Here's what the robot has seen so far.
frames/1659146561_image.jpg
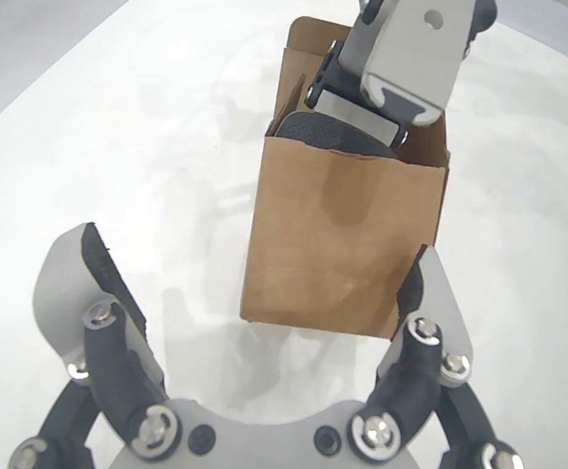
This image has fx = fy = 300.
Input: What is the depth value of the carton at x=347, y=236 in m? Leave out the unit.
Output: 0.118
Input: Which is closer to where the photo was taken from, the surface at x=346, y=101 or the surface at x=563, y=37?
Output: surface at x=346, y=101
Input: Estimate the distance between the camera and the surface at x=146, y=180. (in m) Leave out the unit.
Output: 0.224
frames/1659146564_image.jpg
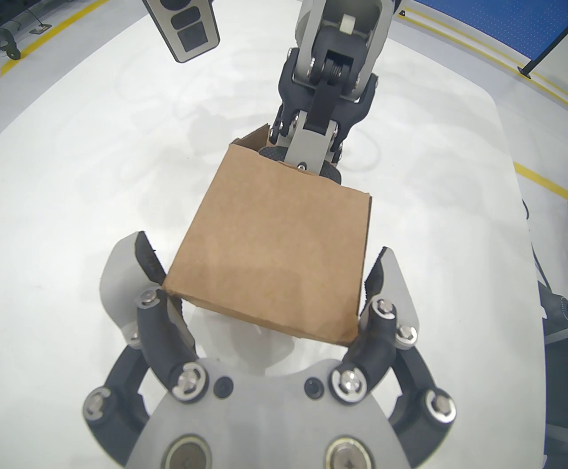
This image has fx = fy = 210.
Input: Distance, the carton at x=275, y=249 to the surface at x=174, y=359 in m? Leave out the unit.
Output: 0.054
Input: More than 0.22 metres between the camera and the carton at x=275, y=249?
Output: No.
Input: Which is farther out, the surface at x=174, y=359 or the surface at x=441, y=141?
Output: surface at x=441, y=141
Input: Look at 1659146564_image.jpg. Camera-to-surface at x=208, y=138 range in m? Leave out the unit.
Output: 0.211
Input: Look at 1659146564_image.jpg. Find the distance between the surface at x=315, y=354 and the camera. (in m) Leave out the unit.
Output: 0.153
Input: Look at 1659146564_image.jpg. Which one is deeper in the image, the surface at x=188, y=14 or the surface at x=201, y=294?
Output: surface at x=188, y=14
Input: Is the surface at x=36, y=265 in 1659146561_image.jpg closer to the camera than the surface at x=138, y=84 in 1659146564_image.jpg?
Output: Yes.
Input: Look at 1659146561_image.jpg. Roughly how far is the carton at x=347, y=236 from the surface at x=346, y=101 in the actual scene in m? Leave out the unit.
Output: 0.060
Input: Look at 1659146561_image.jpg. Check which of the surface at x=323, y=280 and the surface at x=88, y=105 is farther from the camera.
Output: surface at x=88, y=105
